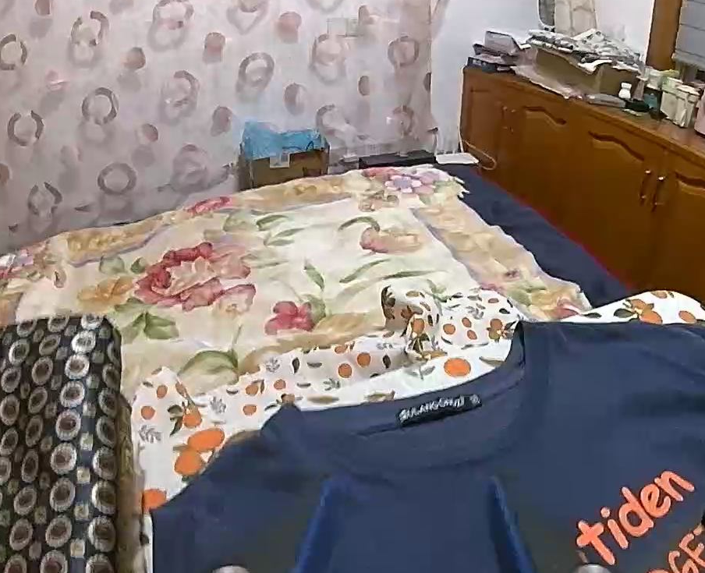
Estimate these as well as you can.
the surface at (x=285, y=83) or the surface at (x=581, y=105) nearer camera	the surface at (x=581, y=105)
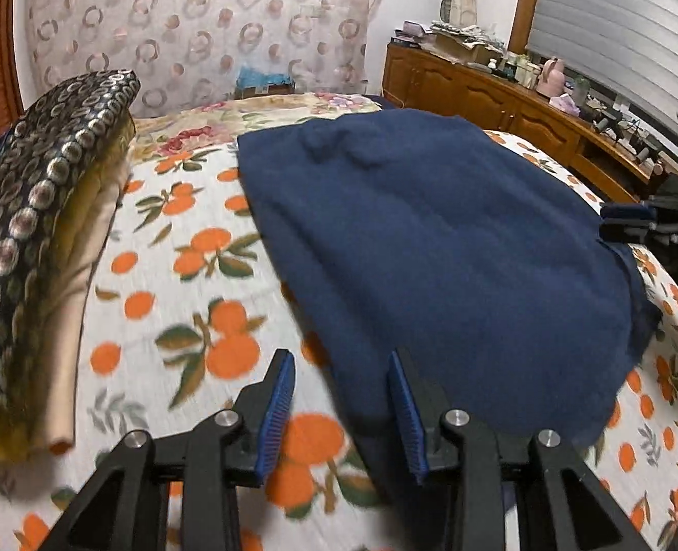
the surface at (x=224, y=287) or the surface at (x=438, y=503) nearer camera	the surface at (x=438, y=503)
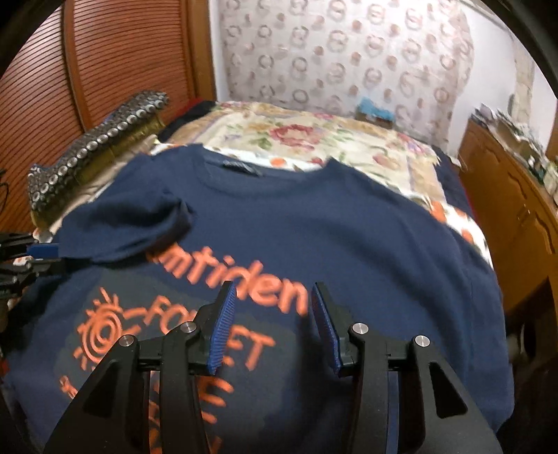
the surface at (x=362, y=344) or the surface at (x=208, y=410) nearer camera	the surface at (x=362, y=344)
